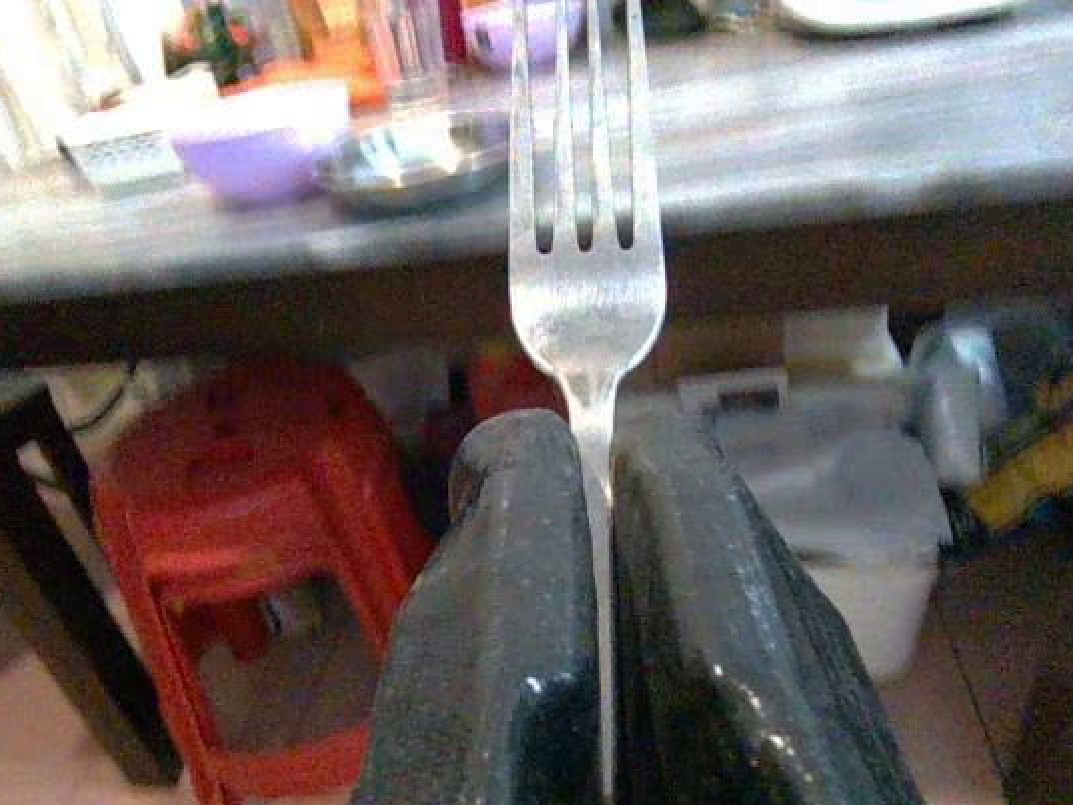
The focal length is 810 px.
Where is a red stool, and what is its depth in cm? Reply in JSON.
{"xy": [271, 427], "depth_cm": 83.4}
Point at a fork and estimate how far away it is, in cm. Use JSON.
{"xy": [587, 307], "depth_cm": 11.8}
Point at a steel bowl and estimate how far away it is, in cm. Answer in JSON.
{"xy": [413, 147], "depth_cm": 60.1}
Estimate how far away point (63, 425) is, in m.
1.102
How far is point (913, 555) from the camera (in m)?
0.856
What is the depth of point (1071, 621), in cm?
66.5
